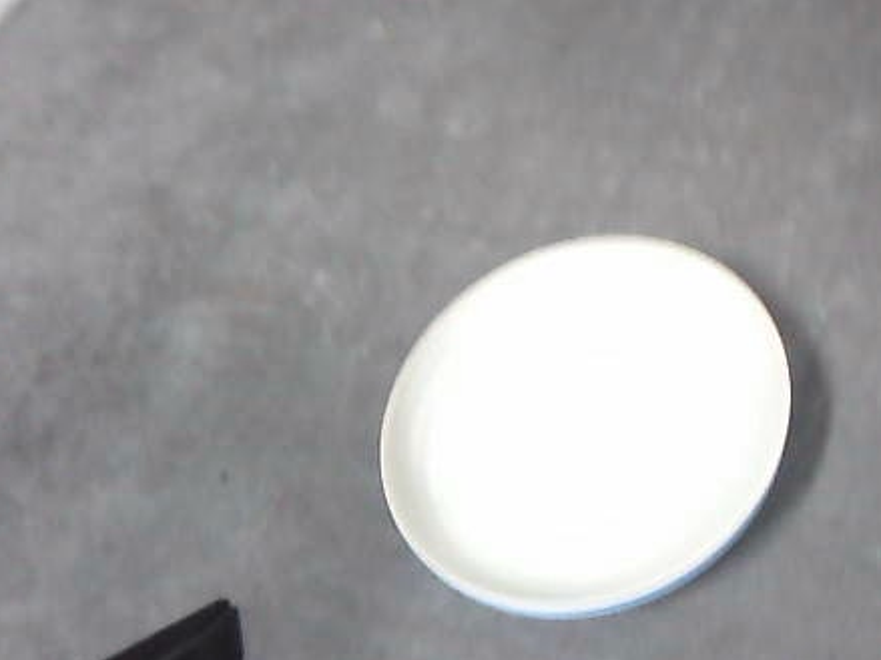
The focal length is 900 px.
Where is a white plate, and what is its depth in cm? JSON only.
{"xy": [584, 424], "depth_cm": 46.0}
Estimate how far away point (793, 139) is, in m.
0.52
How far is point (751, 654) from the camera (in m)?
0.39
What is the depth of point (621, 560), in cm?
41.2
